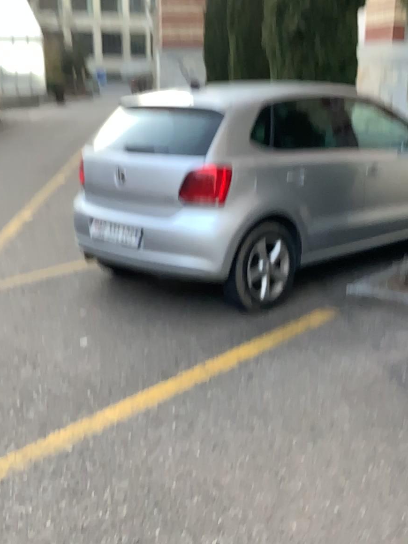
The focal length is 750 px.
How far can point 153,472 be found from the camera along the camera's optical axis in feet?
9.71

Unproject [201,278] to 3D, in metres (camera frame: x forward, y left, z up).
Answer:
(4.61, 0.01, -0.04)

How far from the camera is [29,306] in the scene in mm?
4656

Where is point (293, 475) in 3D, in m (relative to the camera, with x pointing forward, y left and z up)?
(2.91, -0.35, -0.79)

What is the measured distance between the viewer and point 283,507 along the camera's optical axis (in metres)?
2.71

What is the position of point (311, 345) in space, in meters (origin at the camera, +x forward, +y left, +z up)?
(4.05, -0.58, -0.40)

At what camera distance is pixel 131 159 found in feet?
15.9

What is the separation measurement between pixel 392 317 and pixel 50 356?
1971 mm

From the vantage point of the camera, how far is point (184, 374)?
3.70m

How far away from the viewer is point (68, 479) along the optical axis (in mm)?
2931

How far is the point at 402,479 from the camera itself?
2880 millimetres

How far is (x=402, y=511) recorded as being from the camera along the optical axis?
8.76ft

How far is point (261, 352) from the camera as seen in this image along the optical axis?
3949 millimetres

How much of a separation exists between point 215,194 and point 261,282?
2.03 feet
